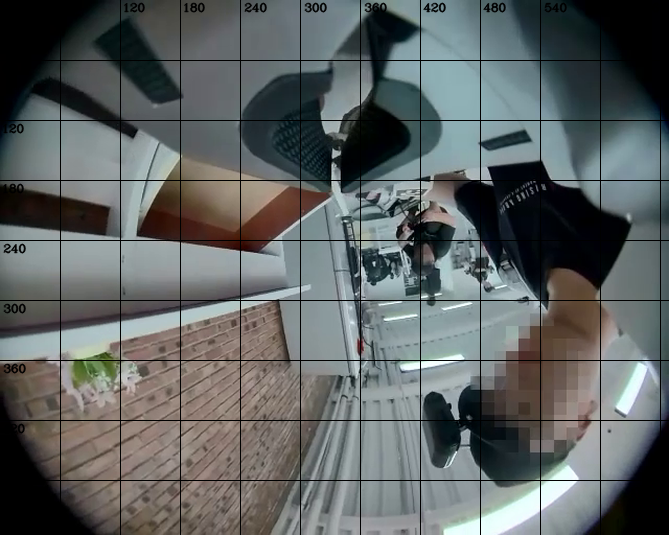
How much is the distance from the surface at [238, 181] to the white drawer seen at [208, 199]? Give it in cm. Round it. 7
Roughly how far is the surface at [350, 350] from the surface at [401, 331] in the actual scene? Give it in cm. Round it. 364
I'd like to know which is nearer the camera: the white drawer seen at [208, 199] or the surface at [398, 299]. white drawer seen at [208, 199]
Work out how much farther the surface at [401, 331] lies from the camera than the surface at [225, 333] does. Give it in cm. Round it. 337
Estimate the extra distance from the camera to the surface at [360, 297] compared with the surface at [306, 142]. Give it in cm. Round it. 200
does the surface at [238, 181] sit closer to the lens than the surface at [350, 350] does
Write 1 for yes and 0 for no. 1
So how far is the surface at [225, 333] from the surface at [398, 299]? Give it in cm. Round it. 424
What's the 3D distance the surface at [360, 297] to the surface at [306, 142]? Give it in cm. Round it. 207
